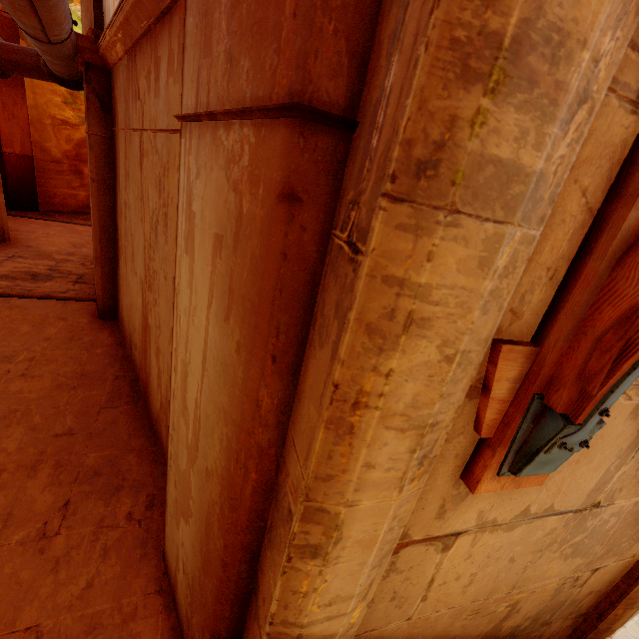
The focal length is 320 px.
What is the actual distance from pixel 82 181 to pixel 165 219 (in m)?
14.1

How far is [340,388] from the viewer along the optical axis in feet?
2.14

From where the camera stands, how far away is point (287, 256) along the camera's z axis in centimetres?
88

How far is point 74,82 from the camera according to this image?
5645 millimetres

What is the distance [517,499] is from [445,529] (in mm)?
319

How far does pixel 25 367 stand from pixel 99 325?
1437 millimetres

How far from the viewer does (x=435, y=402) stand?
2.34ft

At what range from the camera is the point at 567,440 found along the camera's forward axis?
0.87m

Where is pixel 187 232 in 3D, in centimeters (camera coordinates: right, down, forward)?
(-60, -40, 146)

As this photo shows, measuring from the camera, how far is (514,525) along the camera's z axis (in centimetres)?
134

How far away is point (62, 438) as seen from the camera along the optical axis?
3414mm

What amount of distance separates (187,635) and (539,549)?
219 cm

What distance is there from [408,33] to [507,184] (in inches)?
13.0

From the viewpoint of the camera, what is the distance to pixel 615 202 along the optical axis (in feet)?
2.35

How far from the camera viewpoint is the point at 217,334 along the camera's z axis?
1248 millimetres

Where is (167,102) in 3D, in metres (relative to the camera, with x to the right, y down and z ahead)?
(-1.13, -1.61, 2.37)

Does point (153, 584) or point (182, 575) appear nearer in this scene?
point (182, 575)

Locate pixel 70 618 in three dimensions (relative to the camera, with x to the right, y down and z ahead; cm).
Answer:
(-169, 203, 217)

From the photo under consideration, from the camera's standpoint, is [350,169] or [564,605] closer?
[350,169]

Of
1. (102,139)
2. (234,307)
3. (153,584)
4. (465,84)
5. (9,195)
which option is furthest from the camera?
(9,195)

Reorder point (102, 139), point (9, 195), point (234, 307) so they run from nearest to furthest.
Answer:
1. point (234, 307)
2. point (102, 139)
3. point (9, 195)

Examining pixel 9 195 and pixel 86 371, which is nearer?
pixel 86 371

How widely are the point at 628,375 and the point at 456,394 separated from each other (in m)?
0.42
